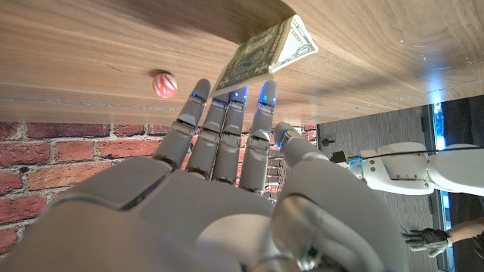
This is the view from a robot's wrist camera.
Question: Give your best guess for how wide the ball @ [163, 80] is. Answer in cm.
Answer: 3.1 centimeters.

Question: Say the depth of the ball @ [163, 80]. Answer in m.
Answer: 0.235 meters.

